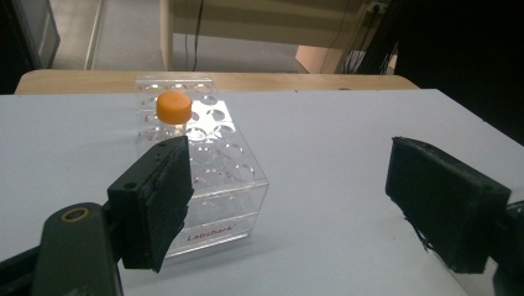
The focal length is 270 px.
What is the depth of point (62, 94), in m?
0.330
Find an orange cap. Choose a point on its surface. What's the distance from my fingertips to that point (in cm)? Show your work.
Where the fingertips would meet: at (284, 165), depth ≈ 11.4 cm
Orange cap: at (173, 101), depth ≈ 16.0 cm
Ahead = object depth - fingertip depth = 16.0 - 11.4 = 4.6 cm
Right of the fingertips ≈ -6.2 cm
Down from the fingertips ≈ -3.5 cm
Total distance = sqrt(ahead^2 + right^2 + down^2) = sqrt(4.6^2 + (-6.2)^2 + (-3.5)^2) = 8.5 cm
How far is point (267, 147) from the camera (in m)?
0.340
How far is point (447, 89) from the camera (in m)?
1.194
